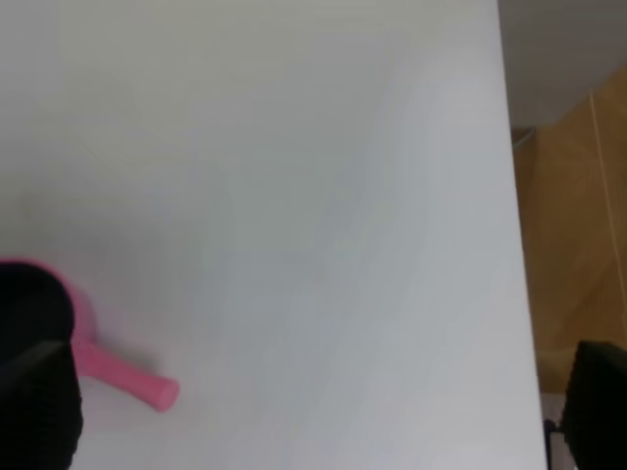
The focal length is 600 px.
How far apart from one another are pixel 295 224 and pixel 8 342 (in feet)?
0.726

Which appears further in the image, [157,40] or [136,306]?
[157,40]

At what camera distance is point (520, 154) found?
134.7cm

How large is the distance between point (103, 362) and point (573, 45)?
0.849m

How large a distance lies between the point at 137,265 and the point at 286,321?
0.120 meters

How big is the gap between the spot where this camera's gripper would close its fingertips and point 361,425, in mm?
332

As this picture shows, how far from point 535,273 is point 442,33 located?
0.859 metres

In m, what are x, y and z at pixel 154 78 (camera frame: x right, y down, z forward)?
(-0.134, -0.130, 0.498)

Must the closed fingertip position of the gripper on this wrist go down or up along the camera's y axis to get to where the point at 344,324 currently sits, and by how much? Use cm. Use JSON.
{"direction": "down", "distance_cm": 3.8}

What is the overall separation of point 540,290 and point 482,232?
85.8 cm

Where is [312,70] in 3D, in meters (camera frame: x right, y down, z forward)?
(-0.003, -0.142, 0.515)

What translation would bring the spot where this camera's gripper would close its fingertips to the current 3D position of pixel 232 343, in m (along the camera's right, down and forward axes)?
(-0.064, 0.050, 0.322)

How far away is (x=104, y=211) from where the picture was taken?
1.515 feet

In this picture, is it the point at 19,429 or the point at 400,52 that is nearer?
the point at 19,429

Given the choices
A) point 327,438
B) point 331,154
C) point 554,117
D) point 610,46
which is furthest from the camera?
point 554,117

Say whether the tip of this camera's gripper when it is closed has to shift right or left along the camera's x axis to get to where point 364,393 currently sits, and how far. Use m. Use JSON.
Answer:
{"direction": "right", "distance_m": 0.034}

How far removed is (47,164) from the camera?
1.536 feet

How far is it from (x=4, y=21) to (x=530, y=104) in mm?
931

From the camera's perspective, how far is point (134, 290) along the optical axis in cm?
44.7

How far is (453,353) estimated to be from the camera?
0.454 m

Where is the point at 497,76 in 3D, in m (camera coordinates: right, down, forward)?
(0.160, -0.140, 0.530)

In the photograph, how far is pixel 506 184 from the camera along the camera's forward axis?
0.500m

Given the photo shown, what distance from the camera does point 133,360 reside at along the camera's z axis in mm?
433

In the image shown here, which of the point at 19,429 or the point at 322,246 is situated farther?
the point at 322,246

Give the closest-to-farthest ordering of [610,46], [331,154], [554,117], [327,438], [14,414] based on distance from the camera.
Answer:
1. [14,414]
2. [327,438]
3. [331,154]
4. [610,46]
5. [554,117]

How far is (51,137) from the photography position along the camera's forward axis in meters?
0.475

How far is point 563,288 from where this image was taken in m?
1.267
